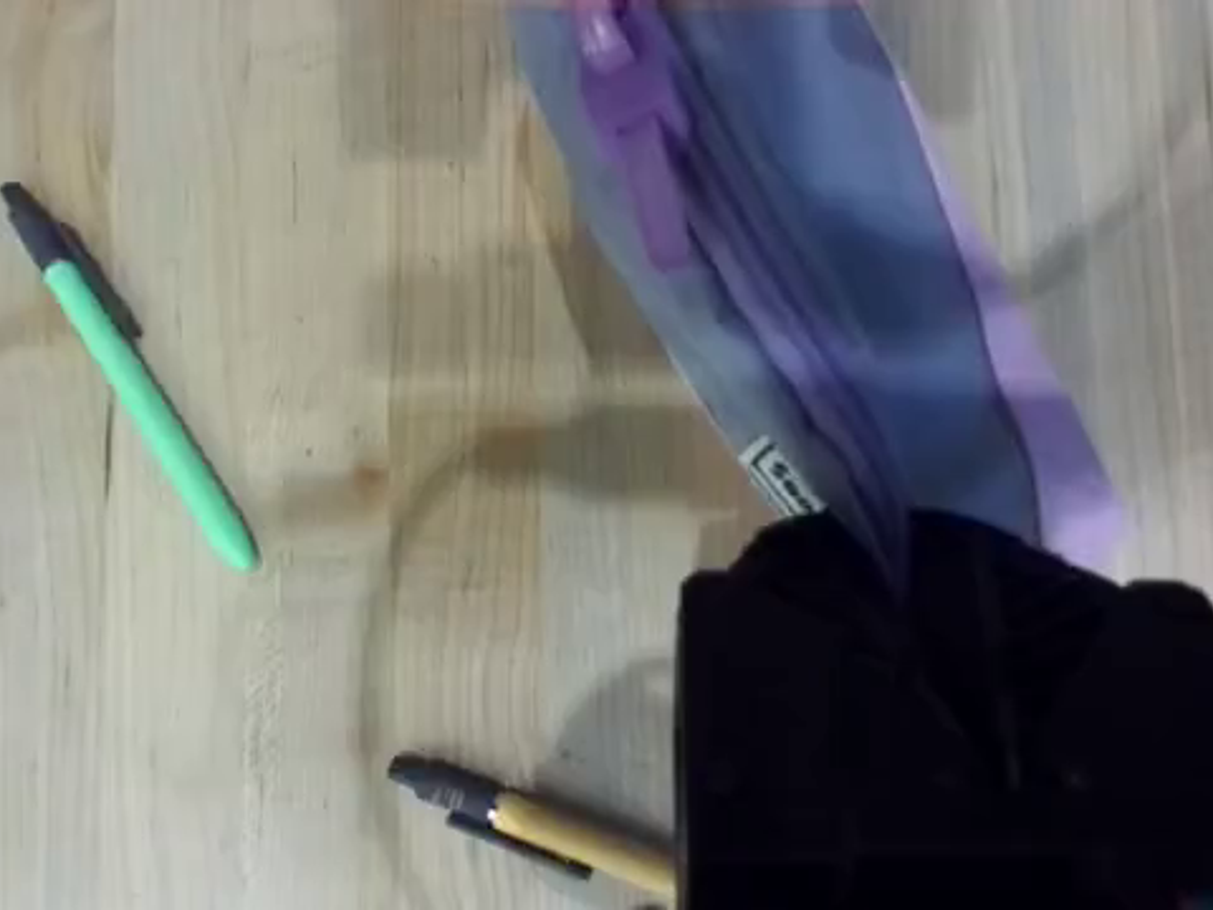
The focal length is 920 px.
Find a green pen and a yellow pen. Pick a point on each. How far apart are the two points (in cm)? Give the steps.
Green pen: pixel (137, 380), depth: about 28.1 cm
Yellow pen: pixel (542, 827), depth: about 25.6 cm
Gap in the image plane: about 17.9 cm
Depth gap = 28.1 - 25.6 = 2.5 cm
Straight-line distance = sqrt(gap in the image plane^2 + depth gap^2) = sqrt(17.9^2 + 2.5^2) = 18.1 cm
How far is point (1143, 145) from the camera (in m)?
0.264
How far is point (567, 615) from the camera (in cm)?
26.9
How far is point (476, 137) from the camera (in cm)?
28.4
